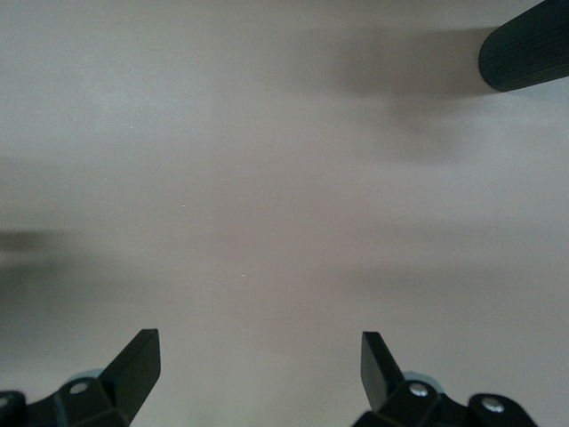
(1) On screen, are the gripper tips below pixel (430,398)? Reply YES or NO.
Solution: NO.
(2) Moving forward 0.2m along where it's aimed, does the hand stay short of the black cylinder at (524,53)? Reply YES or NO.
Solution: YES.
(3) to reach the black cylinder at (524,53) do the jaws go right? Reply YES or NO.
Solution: YES.
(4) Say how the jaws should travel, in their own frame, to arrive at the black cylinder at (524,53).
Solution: Right 0.292m; up 0.219m; forward 0.259m.
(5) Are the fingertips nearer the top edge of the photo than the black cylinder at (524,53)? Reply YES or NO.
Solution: NO.
